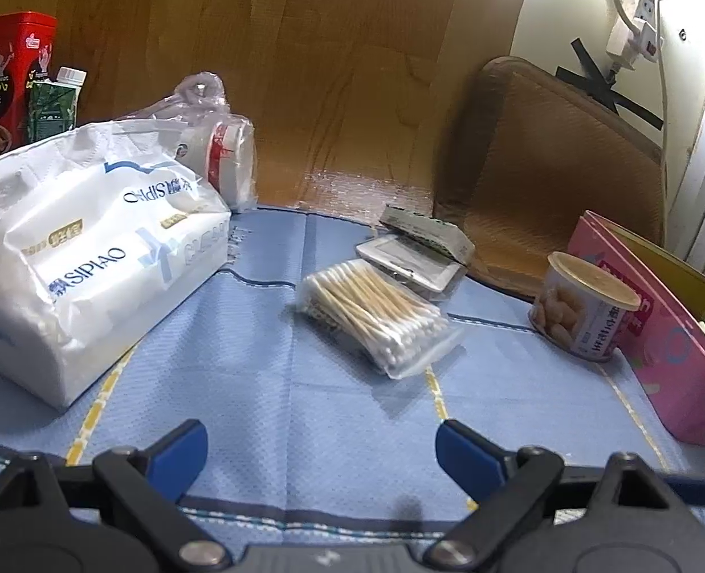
Input: Of the two, the red tin at pixel (4, 107) and the white tissue pack at pixel (84, 272), which one is farther back?
Output: The red tin
Input: Let me know how far beyond the pink box at pixel (682, 329) the surface at (608, 33) sits along the viewing direction.
Output: 18.3 cm
Input: Let me know the depth of the small can at pixel (588, 315).
Output: 27.7 cm
Input: Report the depth difference of the surface at (360, 55) with respect to the surface at (510, 359).
Output: 15.9 cm
Input: Please determine how far apart the red tin at pixel (4, 107) and the small can at pixel (588, 315) are.
Output: 51.2 cm
